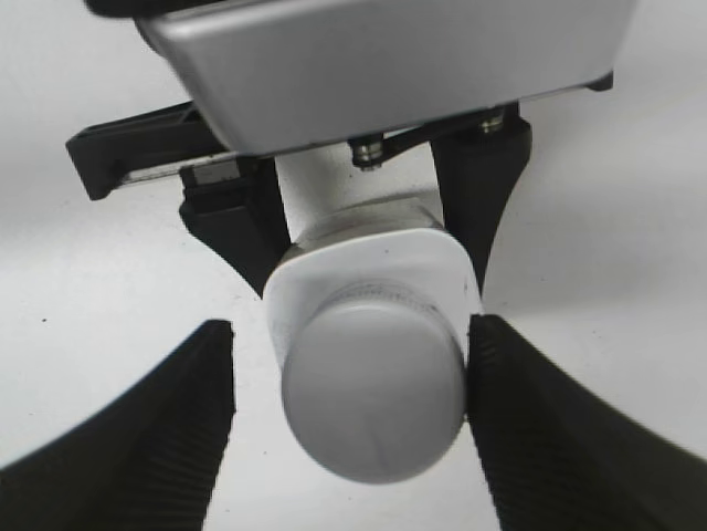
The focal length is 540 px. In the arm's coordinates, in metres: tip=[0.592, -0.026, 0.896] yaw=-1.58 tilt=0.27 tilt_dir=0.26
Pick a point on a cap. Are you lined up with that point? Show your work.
Cap: pixel (369, 405)
Going straight down, the gripper lands at: (351, 359)
Error right in the image ~ 0.005 m
Error up in the image ~ -0.006 m
Image right, in the arm's axes = (cos(yaw), sin(yaw)) = (cos(-1.58), sin(-1.58)) = (-0.009, -1.000)
Image up, in the arm's axes = (-sin(yaw), cos(yaw)) = (1.000, -0.009)
Move = error right * image right + error up * image up = 0.005 * (-0.009, -1.000) + (-0.006) * (1.000, -0.009) = (-0.006, -0.005) m
New position = tip + move = (0.592, -0.026) + (-0.006, -0.005) = (0.586, -0.031) m
Length of the move = sqrt((-0.006)**2 + (-0.005)**2) = 0.008 m
Lined up (within 0.02 m)? 0.008 < 0.02, so yes
